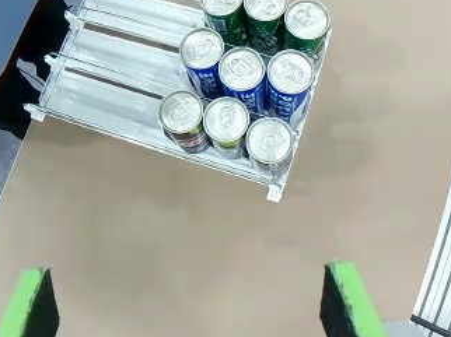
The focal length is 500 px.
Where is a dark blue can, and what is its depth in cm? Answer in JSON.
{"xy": [241, 69], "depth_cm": 55.0}
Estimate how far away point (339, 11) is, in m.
0.699
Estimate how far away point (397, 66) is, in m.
0.666
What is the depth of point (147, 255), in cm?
65.3
